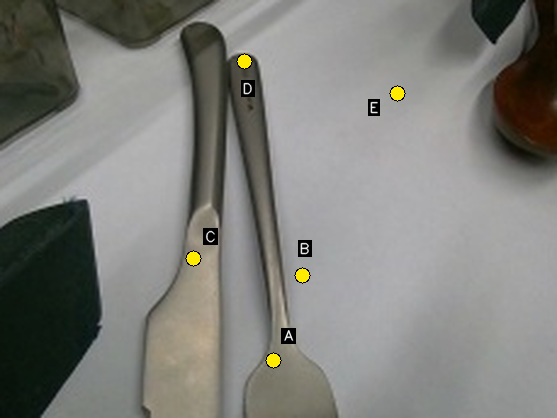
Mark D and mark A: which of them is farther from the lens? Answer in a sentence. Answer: Of mark D and mark A, the one with the larger depth is mark D.
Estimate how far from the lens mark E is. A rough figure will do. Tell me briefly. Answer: Mark E is at a depth of 22 centimeters.
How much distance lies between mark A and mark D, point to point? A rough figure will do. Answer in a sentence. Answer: Between mark A and mark D, the distance is 13 centimeters.
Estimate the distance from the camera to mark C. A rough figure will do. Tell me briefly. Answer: Mark C sits 17 centimeters from the camera.
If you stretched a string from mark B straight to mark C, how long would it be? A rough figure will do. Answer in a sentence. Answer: Taking depth into account, mark B and mark C are 3 centimeters apart.
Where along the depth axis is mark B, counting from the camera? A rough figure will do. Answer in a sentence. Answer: In camera coordinates, mark B has a depth of 17 centimeters.
